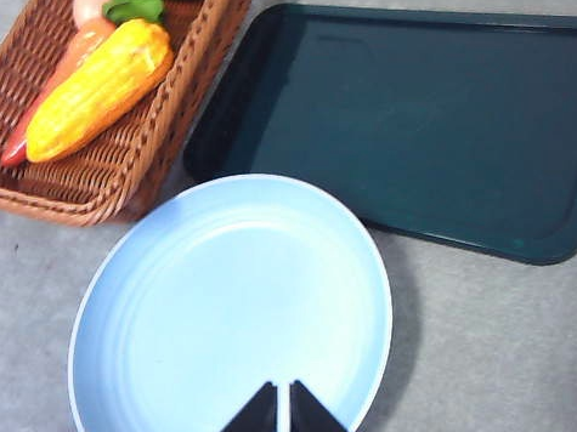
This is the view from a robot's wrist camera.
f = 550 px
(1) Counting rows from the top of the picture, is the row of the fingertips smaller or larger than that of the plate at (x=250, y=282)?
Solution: Larger.
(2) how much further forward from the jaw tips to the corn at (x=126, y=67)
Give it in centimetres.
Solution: ~32 cm.
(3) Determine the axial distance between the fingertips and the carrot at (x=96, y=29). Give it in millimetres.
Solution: ~366 mm.
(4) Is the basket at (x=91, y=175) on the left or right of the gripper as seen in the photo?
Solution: Left.
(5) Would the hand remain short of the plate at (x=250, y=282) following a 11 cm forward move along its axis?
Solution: Yep.
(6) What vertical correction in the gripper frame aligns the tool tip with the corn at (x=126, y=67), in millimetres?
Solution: 62 mm up.
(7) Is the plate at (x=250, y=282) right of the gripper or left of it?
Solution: Left.
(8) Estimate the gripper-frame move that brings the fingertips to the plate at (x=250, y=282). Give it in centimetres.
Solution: 2 cm left, then 6 cm down, then 21 cm forward.
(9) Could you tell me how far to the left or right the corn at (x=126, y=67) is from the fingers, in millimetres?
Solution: 111 mm left.
